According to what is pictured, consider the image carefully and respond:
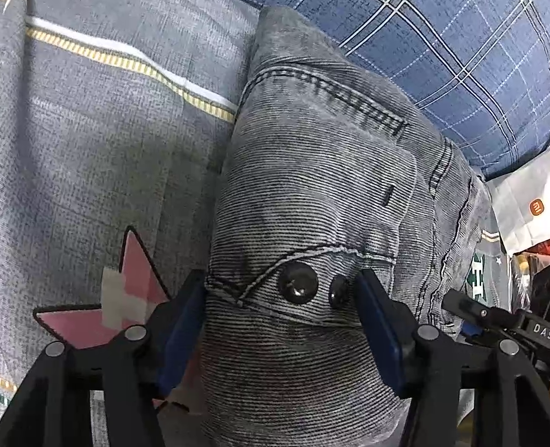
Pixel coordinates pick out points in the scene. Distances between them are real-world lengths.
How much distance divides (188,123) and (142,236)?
0.06 m

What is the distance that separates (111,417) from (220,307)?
60 millimetres

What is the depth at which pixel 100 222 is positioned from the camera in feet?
0.35

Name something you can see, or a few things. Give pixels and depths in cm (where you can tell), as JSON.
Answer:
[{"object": "grey washed-denim pants", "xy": [321, 192]}, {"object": "grey patterned bedsheet", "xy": [72, 154], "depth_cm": 10.3}]

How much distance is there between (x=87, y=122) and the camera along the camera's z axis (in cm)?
10.9

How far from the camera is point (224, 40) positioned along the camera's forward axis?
6.74 inches

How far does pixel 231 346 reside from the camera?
0.10m

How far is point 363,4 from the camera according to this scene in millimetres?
216

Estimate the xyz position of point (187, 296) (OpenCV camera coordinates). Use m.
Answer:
(-0.030, 0.025, 0.096)

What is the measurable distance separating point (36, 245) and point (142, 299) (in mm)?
51

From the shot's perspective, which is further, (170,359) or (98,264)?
(98,264)

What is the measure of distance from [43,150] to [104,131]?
31mm

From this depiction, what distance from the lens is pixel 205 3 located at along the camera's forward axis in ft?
0.55

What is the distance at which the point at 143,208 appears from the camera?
0.388 feet

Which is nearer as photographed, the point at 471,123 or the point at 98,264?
the point at 98,264

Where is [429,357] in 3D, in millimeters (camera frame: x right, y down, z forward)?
(42, 38, 67)

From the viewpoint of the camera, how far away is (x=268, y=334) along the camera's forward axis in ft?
0.33

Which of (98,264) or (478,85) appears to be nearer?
(98,264)
